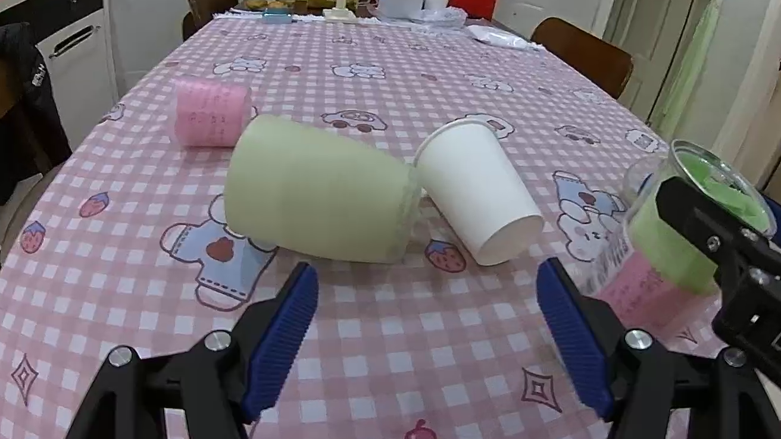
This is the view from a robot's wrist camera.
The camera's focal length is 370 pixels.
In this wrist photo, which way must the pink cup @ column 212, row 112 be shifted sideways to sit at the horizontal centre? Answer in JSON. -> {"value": "right"}
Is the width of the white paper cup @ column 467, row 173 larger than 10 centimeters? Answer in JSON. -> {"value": false}
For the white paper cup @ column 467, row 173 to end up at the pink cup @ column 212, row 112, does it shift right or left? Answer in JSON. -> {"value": "left"}
